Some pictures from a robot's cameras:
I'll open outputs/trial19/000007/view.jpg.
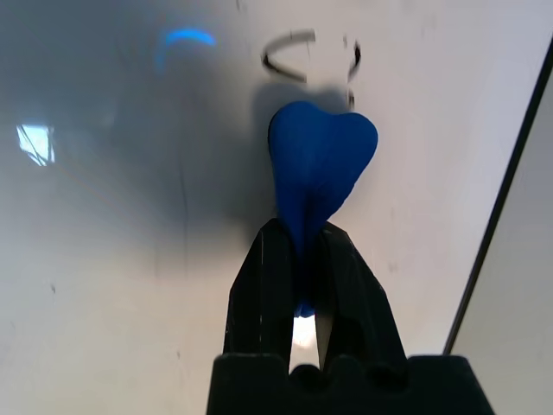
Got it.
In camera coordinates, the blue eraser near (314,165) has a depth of 106 mm.
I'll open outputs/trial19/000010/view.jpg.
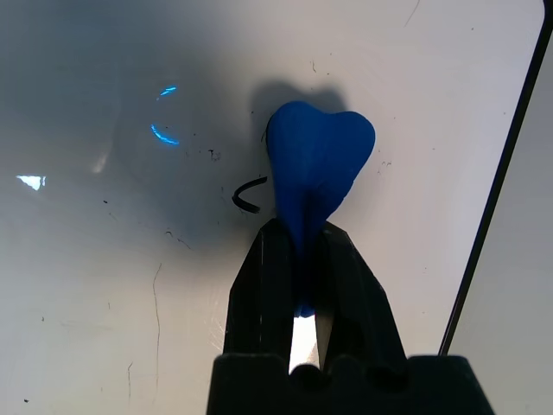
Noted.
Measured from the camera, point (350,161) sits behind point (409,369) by 47 mm.
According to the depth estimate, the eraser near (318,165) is 107 mm from the camera.
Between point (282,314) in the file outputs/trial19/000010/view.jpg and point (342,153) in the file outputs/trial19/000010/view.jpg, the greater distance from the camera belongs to point (342,153) in the file outputs/trial19/000010/view.jpg.
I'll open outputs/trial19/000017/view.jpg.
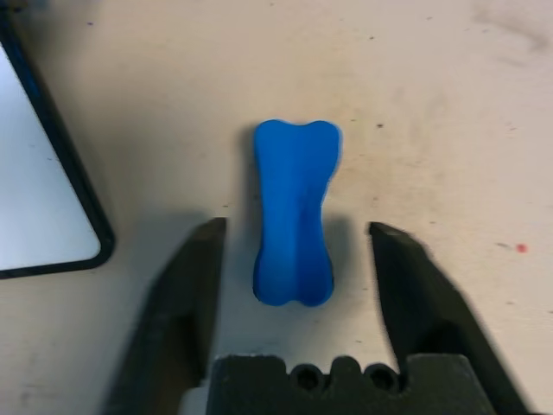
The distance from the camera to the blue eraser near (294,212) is 129 mm.
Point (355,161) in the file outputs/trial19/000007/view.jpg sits 108 mm from the camera.
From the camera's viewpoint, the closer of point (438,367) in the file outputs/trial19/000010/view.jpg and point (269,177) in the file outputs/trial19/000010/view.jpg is point (438,367) in the file outputs/trial19/000010/view.jpg.
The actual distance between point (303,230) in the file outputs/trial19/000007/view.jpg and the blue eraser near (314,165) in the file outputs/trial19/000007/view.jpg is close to 20 mm.
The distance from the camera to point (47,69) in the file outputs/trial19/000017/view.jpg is 139 mm.
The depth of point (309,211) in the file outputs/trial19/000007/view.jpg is 108 mm.
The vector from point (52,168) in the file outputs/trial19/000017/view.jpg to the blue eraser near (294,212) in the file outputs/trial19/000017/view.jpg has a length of 90 mm.
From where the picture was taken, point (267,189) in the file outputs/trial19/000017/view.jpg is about 130 mm away.
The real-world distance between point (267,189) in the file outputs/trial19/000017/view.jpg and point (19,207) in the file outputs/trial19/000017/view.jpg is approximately 92 mm.
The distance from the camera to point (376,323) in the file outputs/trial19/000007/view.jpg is 74 mm.
